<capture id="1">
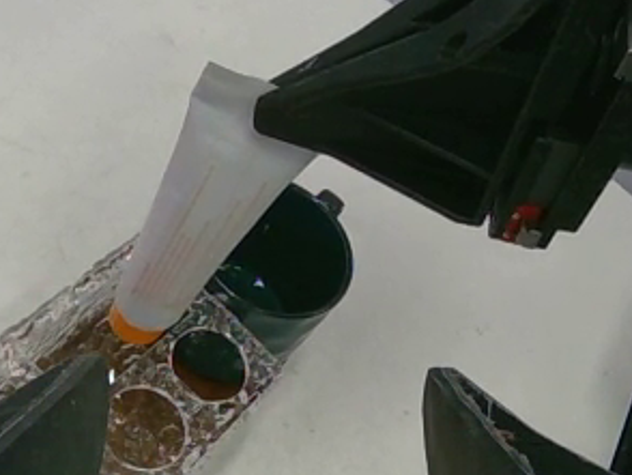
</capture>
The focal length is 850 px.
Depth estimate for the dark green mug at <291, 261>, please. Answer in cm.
Approximately 49.0cm.
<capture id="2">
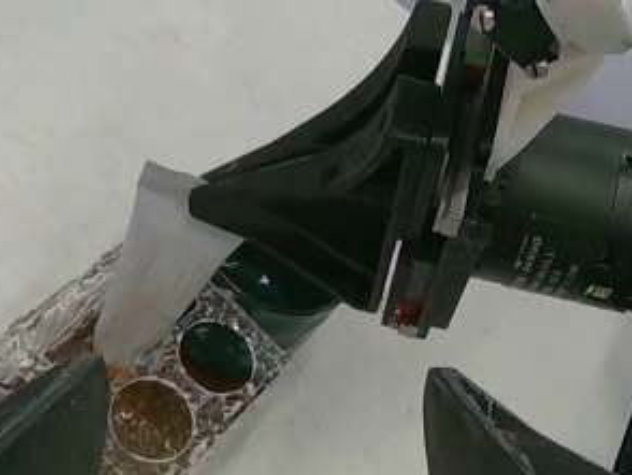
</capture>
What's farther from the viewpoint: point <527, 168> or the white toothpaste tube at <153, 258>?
The white toothpaste tube at <153, 258>.
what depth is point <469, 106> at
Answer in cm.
Approximately 23.6cm.
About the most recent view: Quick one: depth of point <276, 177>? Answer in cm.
Approximately 28.3cm.
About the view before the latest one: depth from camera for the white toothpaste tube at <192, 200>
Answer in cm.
Approximately 30.6cm.
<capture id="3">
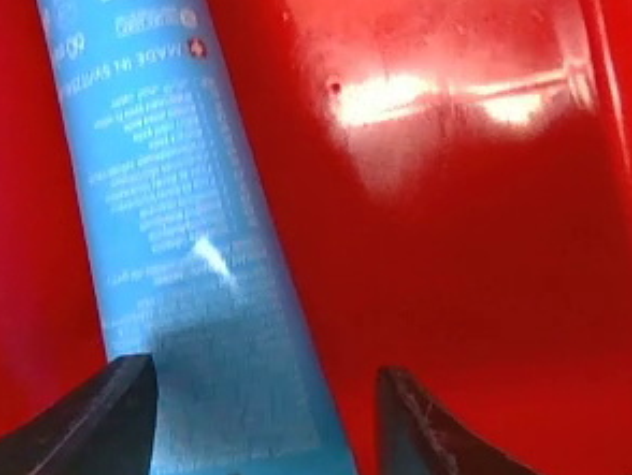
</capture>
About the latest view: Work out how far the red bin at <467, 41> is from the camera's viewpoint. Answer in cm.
Approximately 16.3cm.
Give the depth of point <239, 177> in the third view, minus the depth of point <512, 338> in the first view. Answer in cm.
-48.1cm.
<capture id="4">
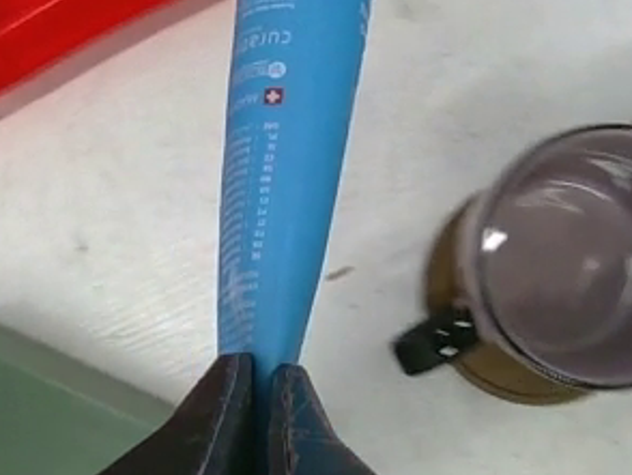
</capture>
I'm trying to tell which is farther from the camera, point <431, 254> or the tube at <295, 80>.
Point <431, 254>.
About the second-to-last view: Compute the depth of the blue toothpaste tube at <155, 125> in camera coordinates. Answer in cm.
Approximately 14.9cm.
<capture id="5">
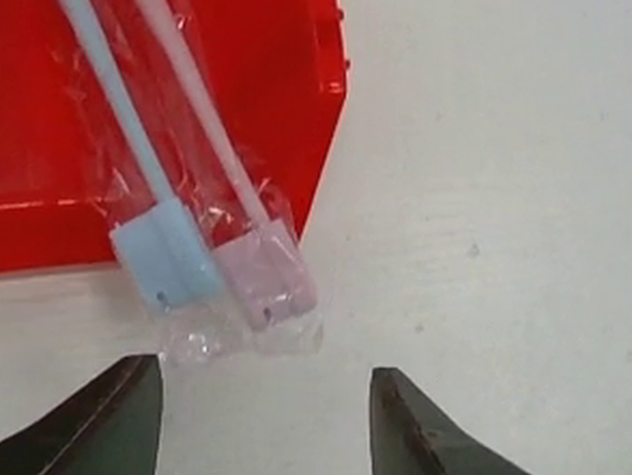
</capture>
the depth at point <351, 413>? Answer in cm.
Approximately 30.8cm.
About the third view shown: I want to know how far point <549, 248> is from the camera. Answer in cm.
Approximately 16.6cm.
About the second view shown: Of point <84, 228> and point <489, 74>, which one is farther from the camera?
Point <84, 228>.
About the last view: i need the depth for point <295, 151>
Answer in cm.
Approximately 24.9cm.
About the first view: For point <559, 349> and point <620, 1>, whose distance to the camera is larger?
Point <559, 349>.
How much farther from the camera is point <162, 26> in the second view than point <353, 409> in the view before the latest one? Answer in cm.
25.8cm.
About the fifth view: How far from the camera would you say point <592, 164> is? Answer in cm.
Approximately 35.9cm.
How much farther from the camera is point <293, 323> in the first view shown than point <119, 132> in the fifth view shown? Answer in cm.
16.8cm.
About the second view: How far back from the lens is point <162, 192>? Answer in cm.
Approximately 31.9cm.
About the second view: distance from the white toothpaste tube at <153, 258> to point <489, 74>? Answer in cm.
Approximately 16.9cm.
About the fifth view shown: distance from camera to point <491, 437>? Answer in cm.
Approximately 32.7cm.
